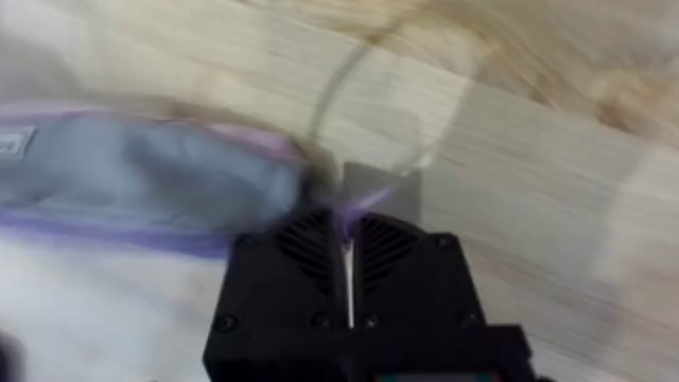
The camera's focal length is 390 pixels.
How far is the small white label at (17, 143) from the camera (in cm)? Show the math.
True span ~ 1.7 cm
Opposite edges: (17, 127), (17, 158)
Apparent span = 158 - 127 = 31 px
Distance from the camera = focal length * true span / apparent span = 390 * 1.7 / 31 = 21.4 cm
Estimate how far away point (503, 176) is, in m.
0.219
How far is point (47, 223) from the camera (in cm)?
21.8
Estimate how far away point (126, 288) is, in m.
0.322
